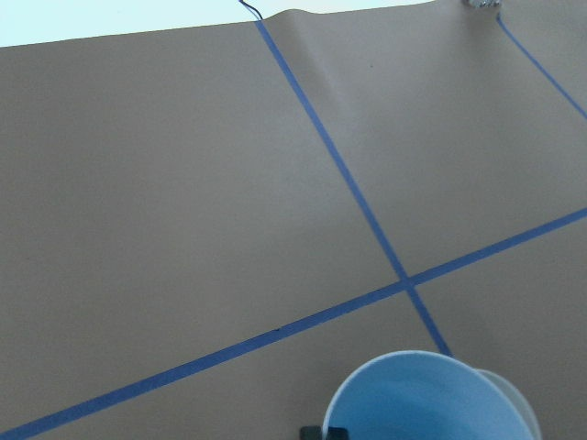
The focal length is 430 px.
distance from camera to pixel (571, 201) in inches? A rough figure will do. 20 inches, roughly.
Is it more than 42 inches from the camera to pixel (528, 238)? Write 1 for yes and 0 for no. 0
Next, the distance between pixel (520, 67) and pixel (556, 230). Measure in inches. A rough figure will do. 11 inches or so.
depth of pixel (556, 230)
Measure in inches. A rough figure will do. Its depth is about 19 inches.
Camera-to-pixel (157, 132) range in inches? A rough figure will do. Somewhere near 17 inches.
